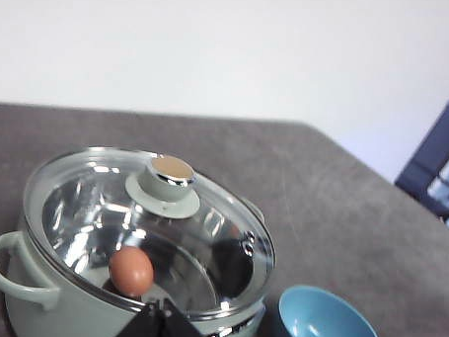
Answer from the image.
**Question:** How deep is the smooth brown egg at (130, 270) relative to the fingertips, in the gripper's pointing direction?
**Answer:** Estimated 276 millimetres.

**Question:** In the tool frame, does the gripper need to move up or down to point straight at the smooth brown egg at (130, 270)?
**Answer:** It's down in the gripper's frame.

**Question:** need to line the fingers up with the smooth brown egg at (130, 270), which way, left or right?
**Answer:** Should be left.

